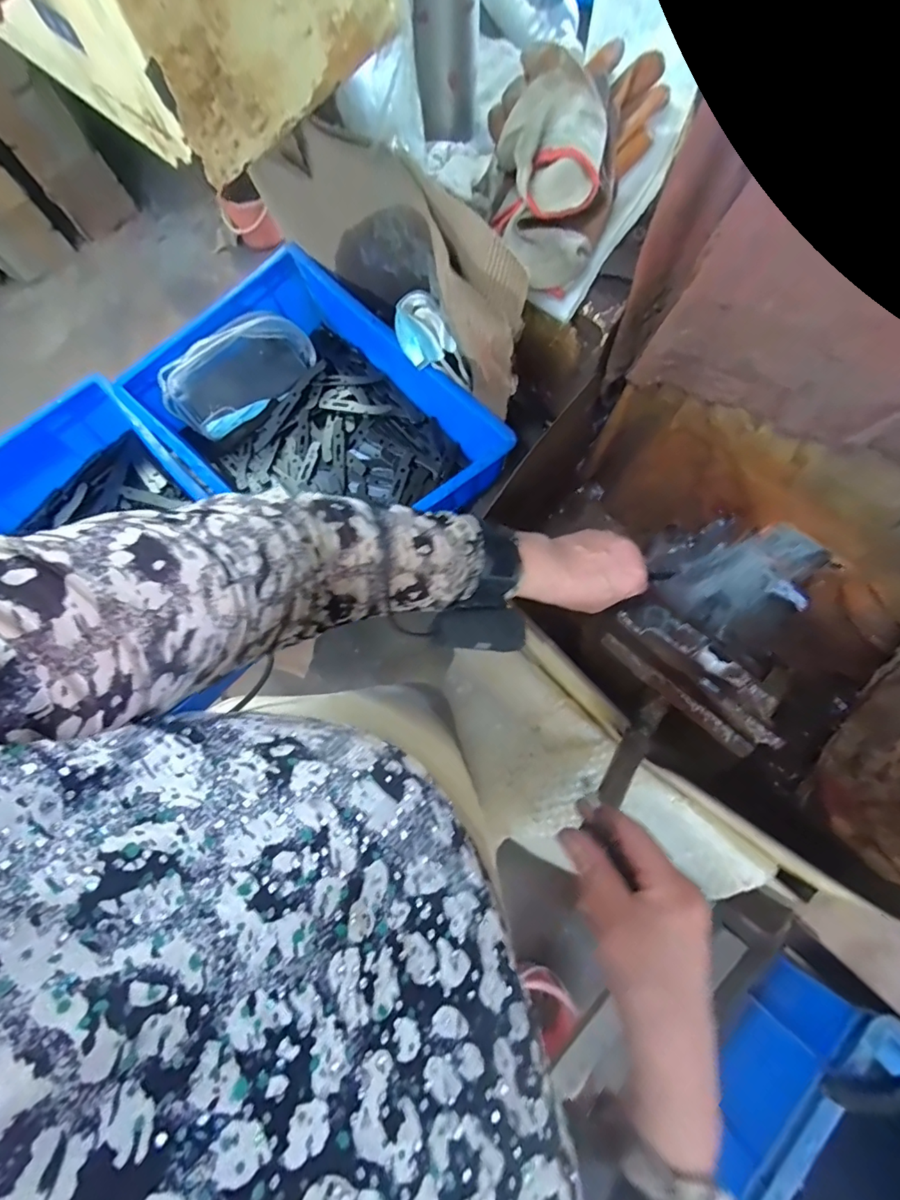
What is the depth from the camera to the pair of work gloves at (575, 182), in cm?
43.4
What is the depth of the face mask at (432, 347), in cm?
59.2
